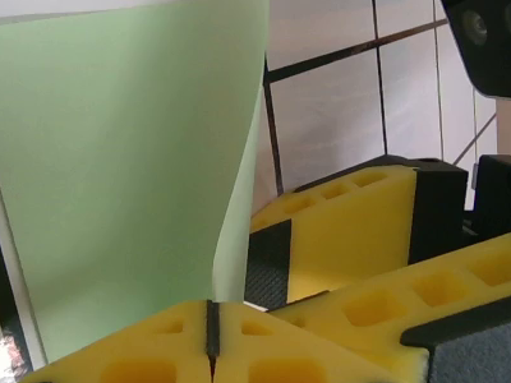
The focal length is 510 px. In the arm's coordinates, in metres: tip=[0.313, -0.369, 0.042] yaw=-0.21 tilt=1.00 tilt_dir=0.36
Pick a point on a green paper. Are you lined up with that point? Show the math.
Green paper: pixel (122, 112)
Going straight down, the gripper lands at: (102, 298)
Error right in the image ≈ 0.004 m
Error up in the image ≈ 0.042 m
Image right, in the arm's axes = (cos(yaw), sin(yaw)) = (cos(-0.21), sin(-0.21)) = (0.978, -0.208)
Image up, in the arm's axes = (-sin(yaw), cos(yaw)) = (0.208, 0.978)
Move = error right × image right + error up × image up = 0.004 × (0.978, -0.208) + 0.042 × (0.208, 0.978) = (0.013, 0.040) m
Goal = tip + move = (0.313, -0.369) + (0.013, 0.040) = (0.326, -0.329) m
Distance to move = √(0.013² + 0.040²) = 0.042 m
Lined up (within 0.02 m)? 0.042 ≥ 0.02, so no
